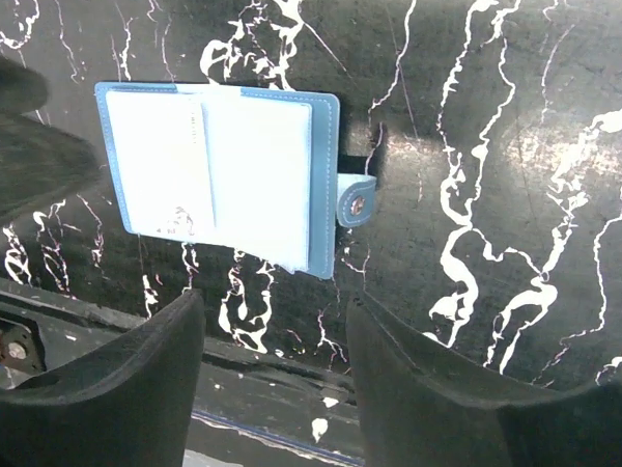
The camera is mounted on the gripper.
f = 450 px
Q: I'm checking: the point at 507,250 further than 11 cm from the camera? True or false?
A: true
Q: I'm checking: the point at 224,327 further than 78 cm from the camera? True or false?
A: false
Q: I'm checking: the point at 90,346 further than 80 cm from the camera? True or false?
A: false
